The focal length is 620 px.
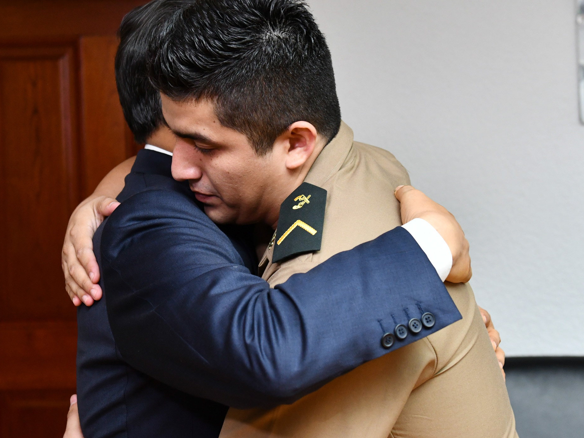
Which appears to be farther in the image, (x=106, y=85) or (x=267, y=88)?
(x=106, y=85)

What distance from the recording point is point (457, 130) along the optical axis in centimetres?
192

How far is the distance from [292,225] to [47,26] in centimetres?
172

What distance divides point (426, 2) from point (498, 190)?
2.02 ft

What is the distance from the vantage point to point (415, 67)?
1.93m

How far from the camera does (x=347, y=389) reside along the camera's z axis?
0.73 metres

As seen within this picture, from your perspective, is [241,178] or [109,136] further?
[109,136]

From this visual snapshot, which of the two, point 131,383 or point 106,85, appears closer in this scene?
point 131,383

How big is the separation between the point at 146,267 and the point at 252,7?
14.7 inches

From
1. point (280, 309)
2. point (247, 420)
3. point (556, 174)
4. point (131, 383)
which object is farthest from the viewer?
point (556, 174)

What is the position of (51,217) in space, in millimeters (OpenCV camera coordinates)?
(-839, -4, 2142)

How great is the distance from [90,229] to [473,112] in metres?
1.25

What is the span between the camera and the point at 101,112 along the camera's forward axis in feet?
7.02

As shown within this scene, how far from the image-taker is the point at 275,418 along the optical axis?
0.74 m

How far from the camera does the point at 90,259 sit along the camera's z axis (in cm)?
101

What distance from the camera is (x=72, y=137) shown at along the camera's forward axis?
215 cm

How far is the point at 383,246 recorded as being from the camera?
69cm

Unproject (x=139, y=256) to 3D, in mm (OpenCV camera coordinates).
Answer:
(-186, 46, 751)

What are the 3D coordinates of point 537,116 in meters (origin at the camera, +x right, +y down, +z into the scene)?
(0.73, -0.30, 1.90)

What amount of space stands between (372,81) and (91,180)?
1011 millimetres

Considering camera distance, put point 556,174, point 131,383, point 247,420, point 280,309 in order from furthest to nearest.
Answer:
point 556,174
point 131,383
point 247,420
point 280,309

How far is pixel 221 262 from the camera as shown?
0.72 meters

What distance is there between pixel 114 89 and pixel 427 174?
1.09m
